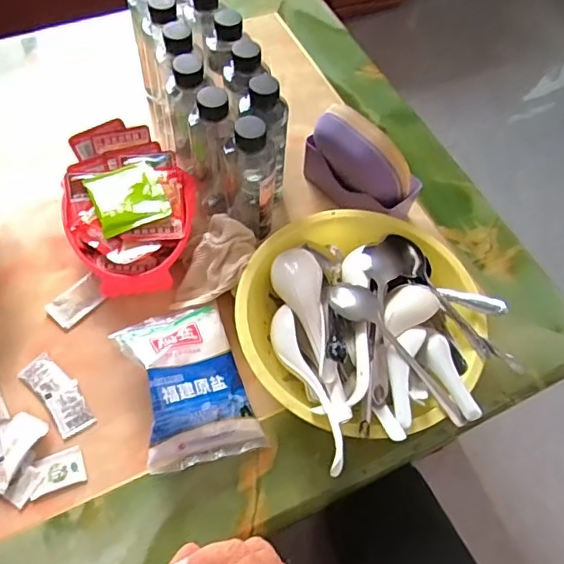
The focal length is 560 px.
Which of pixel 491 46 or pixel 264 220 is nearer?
pixel 264 220

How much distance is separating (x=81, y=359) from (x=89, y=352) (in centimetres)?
1.1

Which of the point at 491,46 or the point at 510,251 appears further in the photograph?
the point at 491,46

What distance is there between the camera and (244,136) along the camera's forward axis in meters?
0.539

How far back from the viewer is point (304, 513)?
53.5cm

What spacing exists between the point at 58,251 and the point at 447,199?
0.497m

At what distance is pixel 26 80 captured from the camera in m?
0.807

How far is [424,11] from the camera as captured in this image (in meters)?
1.801

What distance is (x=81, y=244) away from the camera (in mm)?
613

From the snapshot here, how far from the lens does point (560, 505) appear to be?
1.045m

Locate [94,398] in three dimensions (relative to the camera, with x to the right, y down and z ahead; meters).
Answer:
(-0.195, 0.121, 0.582)

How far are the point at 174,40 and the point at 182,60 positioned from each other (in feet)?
0.125

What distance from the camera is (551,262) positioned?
1.281 metres

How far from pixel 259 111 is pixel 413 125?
11.48 inches

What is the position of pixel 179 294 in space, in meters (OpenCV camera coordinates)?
(-0.118, 0.015, 0.644)

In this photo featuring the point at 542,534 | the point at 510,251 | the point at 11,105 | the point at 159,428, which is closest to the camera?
the point at 159,428

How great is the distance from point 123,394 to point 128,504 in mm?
112

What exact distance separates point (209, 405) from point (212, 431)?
2.4 cm

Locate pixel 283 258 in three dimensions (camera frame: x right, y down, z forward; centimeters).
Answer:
(0.2, -2.6, 60.3)

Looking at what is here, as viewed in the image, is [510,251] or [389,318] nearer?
[389,318]

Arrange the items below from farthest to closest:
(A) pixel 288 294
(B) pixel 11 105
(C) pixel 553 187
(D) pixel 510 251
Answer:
1. (C) pixel 553 187
2. (B) pixel 11 105
3. (D) pixel 510 251
4. (A) pixel 288 294

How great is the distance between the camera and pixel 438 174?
29.96 inches

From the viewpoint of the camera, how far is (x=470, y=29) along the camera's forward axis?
1715 millimetres
